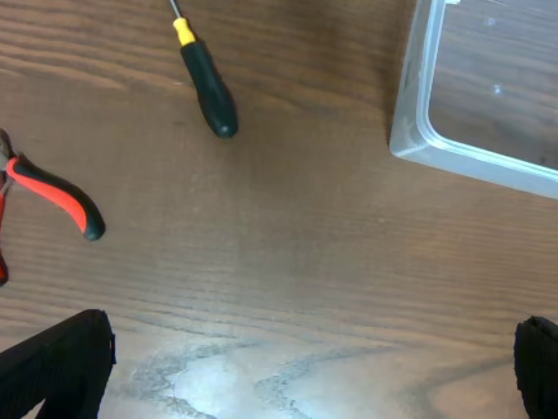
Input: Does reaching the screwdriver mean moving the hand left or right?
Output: Left.
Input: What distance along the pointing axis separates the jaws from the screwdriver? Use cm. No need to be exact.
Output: ~24 cm.
